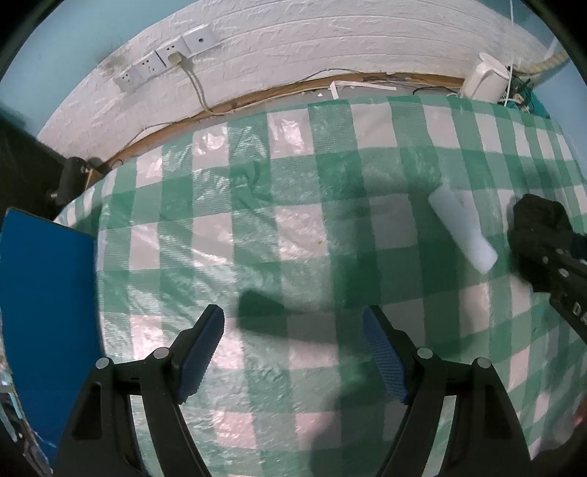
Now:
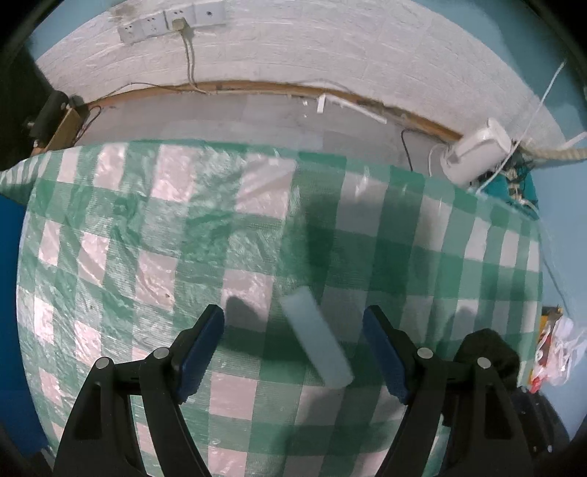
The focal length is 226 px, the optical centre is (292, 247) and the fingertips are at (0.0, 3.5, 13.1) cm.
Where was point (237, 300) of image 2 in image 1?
[387, 221]
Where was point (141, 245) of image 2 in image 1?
[275, 203]
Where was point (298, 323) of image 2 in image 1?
[446, 217]
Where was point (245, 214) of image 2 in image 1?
[366, 149]
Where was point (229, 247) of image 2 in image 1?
[364, 179]
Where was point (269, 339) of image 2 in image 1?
[422, 248]
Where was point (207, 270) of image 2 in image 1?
[353, 204]
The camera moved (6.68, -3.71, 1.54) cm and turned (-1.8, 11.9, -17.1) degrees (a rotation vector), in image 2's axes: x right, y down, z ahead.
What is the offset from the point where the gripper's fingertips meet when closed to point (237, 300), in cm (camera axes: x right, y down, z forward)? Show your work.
In image 1: (387, 221)
Lens distortion: too large to triangulate
Depth ≈ 12.8 cm
Right of the camera ≈ -3.2 cm
Down from the camera ≈ 3.2 cm
From the fingertips = (right, down, depth) - fingertips = (-3.2, 3.2, 12.8) - (0.0, 3.5, 13.1) = (-3.2, -0.3, -0.3) cm
Between the fingers? maybe
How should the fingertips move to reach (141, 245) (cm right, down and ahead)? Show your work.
In image 1: (275, 203)
Lens distortion: too large to triangulate
Depth ≈ 12.1 cm
Right of the camera ≈ -9.7 cm
Down from the camera ≈ -0.1 cm
From the fingertips = (right, down, depth) - fingertips = (-9.7, -0.1, 12.1) - (0.0, 3.5, 13.1) = (-9.7, -3.6, -1.0) cm
Between the fingers? no
